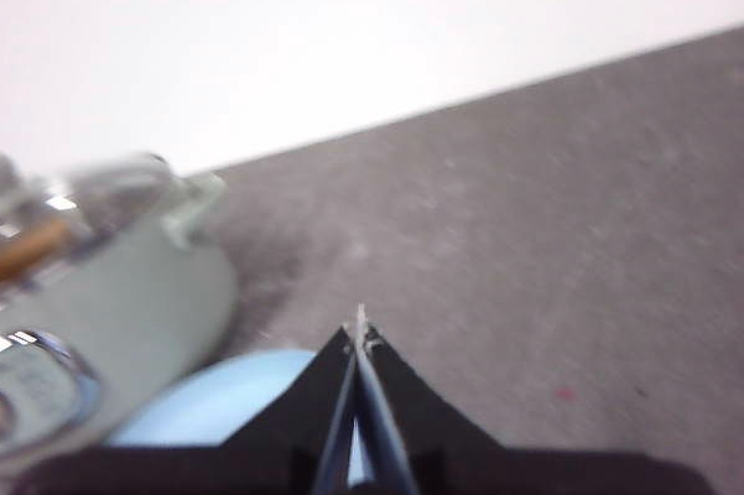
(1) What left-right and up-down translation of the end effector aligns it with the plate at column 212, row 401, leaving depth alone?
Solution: 97 millimetres to the left and 171 millimetres down, roughly.
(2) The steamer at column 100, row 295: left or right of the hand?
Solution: Left, that's it.
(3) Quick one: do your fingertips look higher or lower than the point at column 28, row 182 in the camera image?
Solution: The fingertips are lower in the camera image.
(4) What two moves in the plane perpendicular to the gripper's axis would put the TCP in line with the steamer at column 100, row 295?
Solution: The alignment correction needed for the steamer at column 100, row 295 in the tool frame is 159 millimetres to the left and 91 millimetres down.
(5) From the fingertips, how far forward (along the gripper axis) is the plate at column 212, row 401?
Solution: It's 195 millimetres.
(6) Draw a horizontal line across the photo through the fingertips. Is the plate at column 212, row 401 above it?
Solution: No.
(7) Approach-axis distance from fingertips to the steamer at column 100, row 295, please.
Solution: Roughly 195 millimetres ahead of the tips.
